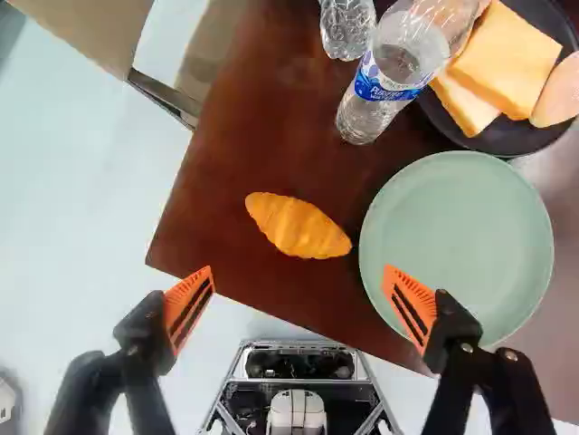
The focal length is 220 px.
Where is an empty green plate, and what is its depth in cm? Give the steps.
Position in the image: (461, 240)
Edge pixels: (388, 324), (523, 179)
Size in pixels = √((523 - 388)² + (324 - 179)²) = 198 px
True size ≈ 25.8 cm
Depth = focal length · true size / size in pixels = 220 · 25.8 / 198 = 28.7 cm
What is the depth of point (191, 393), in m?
1.073
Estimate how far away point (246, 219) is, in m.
0.299
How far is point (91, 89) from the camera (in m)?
1.039
